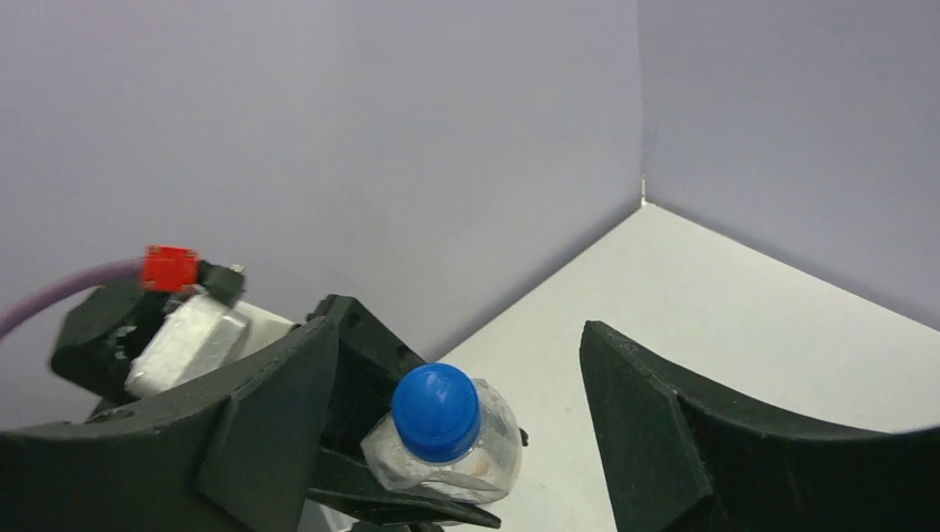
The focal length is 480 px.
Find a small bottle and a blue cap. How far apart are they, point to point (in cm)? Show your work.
Small bottle: pixel (441, 448), depth ~ 15.7 cm
Blue cap: pixel (436, 403), depth ~ 15.7 cm
Gap in the image plane ~ 1.5 cm
Depth gap = 15.7 - 15.7 = 0.0 cm
Straight-line distance = sqrt(gap in the image plane**2 + depth gap**2) = sqrt(1.5**2 + 0.0**2) = 1.5 cm
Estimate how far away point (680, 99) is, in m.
0.807
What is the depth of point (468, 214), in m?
0.751
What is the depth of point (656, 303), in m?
0.826
